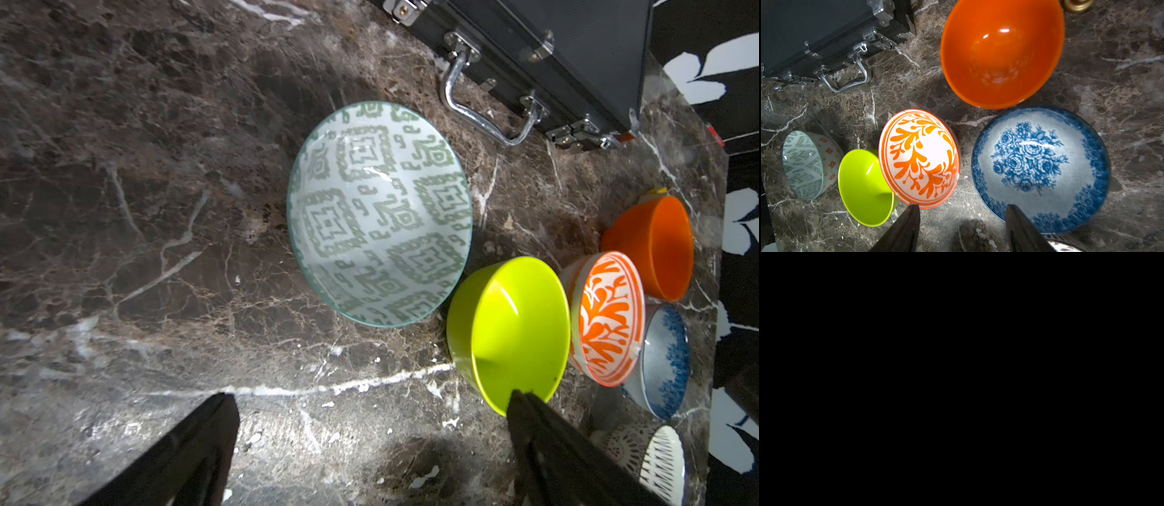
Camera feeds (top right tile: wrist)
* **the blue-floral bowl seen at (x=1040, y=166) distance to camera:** 17.2 centimeters
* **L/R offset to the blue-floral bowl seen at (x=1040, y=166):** right 9.6 centimeters
